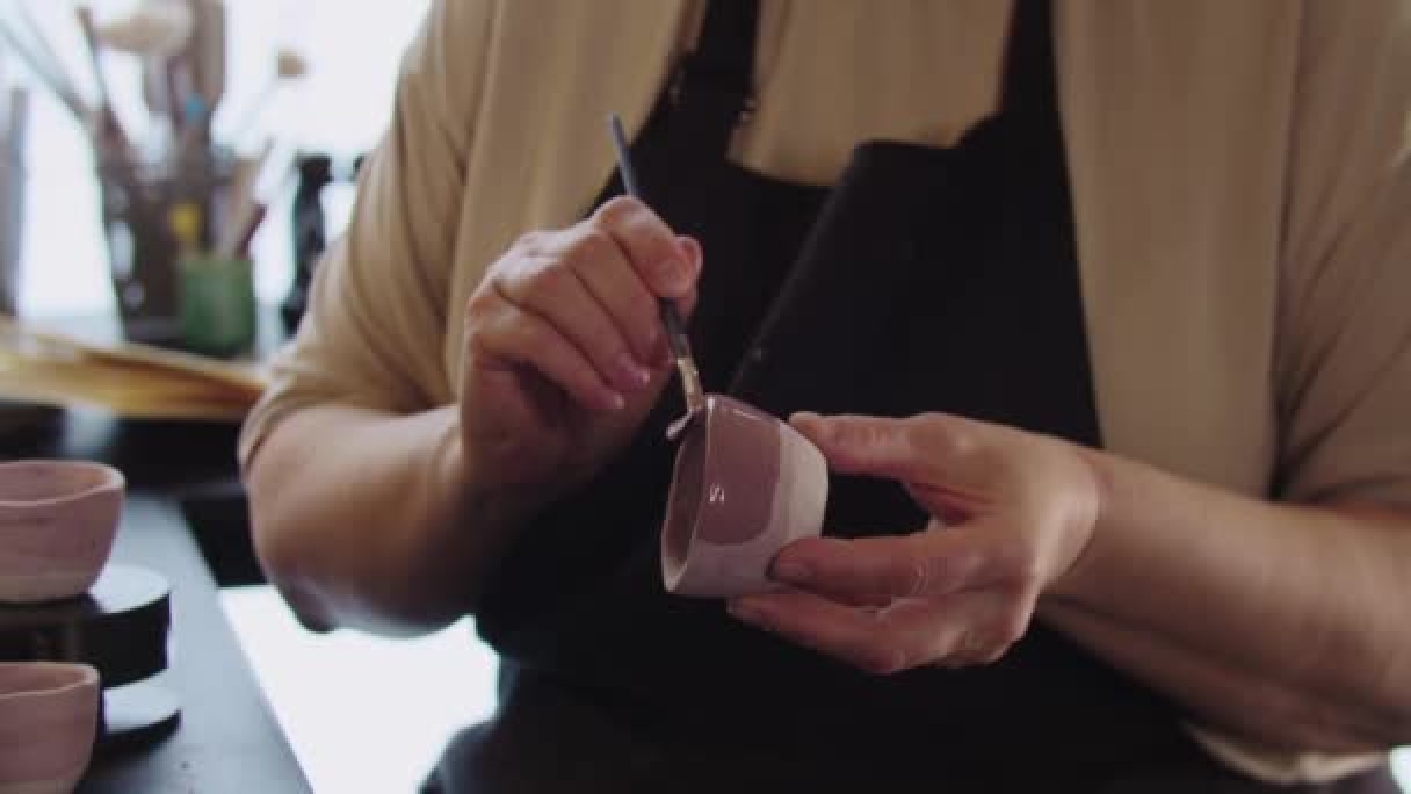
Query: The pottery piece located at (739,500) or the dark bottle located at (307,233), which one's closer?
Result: pottery piece
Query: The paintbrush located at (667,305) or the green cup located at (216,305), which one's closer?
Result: paintbrush
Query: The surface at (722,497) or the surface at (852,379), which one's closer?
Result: surface at (722,497)
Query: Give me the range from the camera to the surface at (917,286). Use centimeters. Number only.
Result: 129
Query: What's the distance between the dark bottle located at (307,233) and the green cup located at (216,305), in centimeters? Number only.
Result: 16
